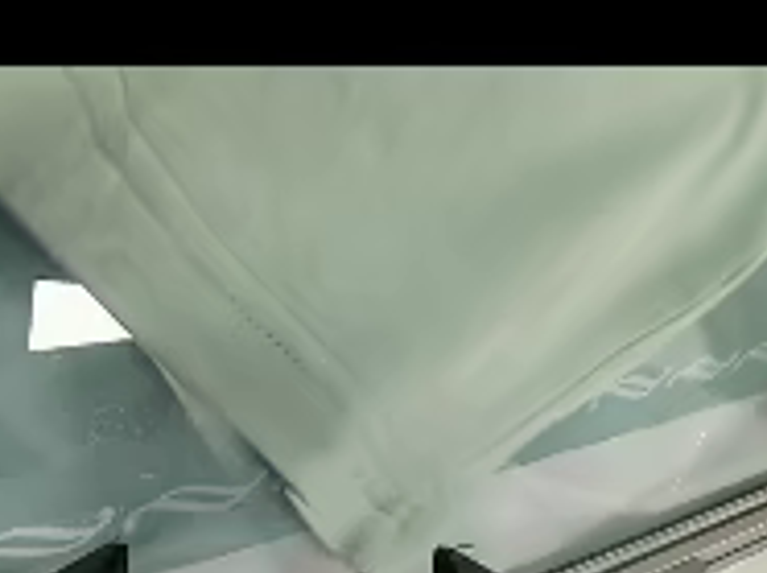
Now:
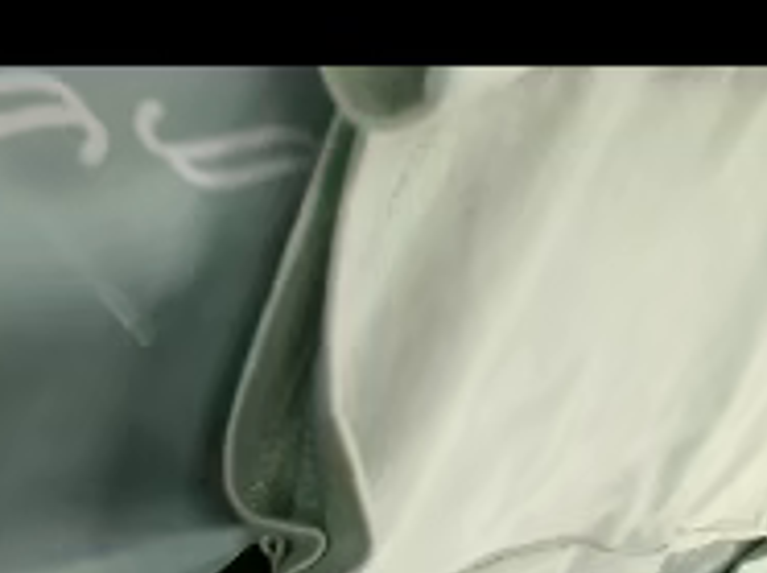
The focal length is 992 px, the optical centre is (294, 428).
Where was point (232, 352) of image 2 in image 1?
out of view
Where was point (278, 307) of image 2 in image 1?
out of view
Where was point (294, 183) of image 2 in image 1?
out of view
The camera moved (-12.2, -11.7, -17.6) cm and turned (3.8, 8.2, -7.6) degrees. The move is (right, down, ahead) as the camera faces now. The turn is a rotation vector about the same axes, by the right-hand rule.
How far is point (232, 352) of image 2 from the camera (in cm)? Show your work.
Match in image 1: out of view, so can't triangulate
Depth ≈ 13.7 cm
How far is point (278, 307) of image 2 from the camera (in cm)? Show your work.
Match in image 1: out of view, so can't triangulate
Depth ≈ 13.4 cm
